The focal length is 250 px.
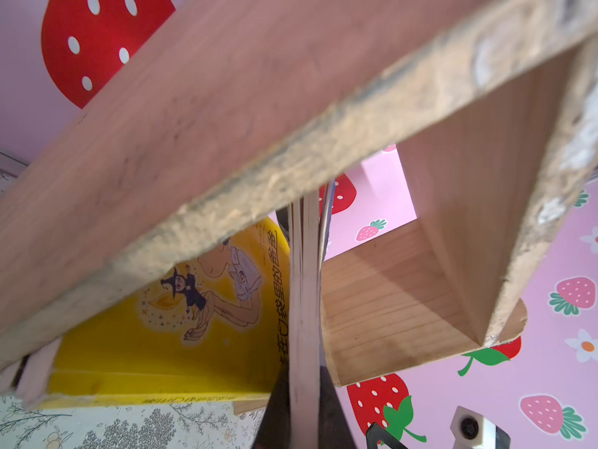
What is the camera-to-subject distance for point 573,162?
0.06 metres

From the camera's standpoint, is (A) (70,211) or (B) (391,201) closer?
(A) (70,211)

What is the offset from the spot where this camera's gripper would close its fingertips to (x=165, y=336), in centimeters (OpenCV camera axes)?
(-6.8, -0.3, 3.2)

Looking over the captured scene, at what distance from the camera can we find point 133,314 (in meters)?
0.11

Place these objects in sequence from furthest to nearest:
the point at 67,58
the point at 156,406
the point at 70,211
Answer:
the point at 156,406
the point at 67,58
the point at 70,211

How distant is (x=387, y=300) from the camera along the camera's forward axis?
39.9cm

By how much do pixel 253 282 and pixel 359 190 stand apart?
1.303 feet

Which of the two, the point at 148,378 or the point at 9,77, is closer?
the point at 148,378

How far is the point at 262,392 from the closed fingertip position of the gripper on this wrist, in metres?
0.10

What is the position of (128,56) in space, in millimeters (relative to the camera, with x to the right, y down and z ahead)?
(-188, -173, 291)

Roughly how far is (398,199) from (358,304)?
0.935 ft

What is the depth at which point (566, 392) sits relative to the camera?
495 mm

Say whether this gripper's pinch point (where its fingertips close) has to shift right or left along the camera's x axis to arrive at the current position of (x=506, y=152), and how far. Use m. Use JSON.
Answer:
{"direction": "right", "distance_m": 0.061}

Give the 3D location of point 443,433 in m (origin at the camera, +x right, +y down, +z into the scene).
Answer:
(0.343, 0.463, 0.565)

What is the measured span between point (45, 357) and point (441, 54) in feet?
0.47

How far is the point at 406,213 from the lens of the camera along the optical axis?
650 millimetres

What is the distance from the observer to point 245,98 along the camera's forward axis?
0.06 meters

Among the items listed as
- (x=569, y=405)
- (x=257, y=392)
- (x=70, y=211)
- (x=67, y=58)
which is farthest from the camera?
(x=569, y=405)

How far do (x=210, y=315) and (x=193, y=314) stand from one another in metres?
0.01

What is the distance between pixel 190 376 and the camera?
0.13 metres

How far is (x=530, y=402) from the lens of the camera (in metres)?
0.52

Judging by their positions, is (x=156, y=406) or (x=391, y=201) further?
(x=391, y=201)

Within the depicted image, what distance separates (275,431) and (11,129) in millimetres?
456

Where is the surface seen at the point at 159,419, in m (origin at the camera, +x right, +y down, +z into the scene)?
(-0.193, 0.252, 0.338)

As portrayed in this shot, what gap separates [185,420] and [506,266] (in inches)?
17.65

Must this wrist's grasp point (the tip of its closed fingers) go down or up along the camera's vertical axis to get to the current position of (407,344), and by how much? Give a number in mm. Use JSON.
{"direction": "down", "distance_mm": 111}

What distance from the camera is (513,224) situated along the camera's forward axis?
89 mm
